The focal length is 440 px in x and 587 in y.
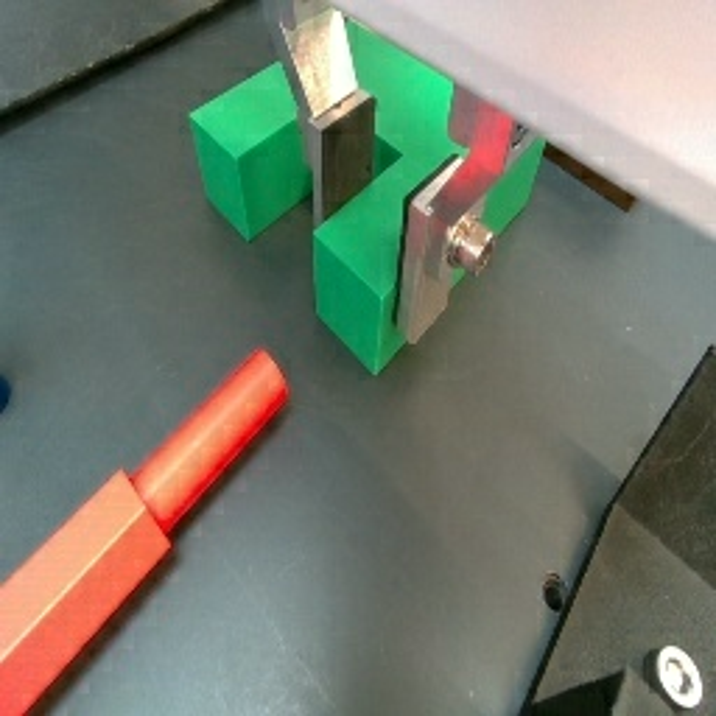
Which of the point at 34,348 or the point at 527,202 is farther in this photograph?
the point at 527,202

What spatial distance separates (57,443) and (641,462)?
173mm

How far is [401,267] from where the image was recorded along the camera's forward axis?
0.127 m

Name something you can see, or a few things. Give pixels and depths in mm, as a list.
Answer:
- red peg (141, 504): 106 mm

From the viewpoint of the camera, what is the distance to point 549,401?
0.148 meters

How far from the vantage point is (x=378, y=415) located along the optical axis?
0.143 m

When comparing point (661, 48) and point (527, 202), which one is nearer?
point (661, 48)

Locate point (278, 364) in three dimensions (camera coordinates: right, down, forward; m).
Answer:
(-0.025, 0.001, 0.151)

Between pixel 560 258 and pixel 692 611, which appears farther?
pixel 560 258

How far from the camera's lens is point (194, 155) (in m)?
0.203

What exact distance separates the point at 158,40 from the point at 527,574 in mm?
269

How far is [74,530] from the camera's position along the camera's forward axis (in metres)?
0.103

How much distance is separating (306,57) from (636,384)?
5.37 inches

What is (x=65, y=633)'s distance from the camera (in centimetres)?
9.9

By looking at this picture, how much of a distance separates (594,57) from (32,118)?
0.251 meters

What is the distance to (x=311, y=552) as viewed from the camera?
0.403ft

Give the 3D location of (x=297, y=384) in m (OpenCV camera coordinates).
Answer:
(-0.017, 0.006, 0.148)

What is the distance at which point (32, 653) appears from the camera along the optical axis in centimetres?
9.5
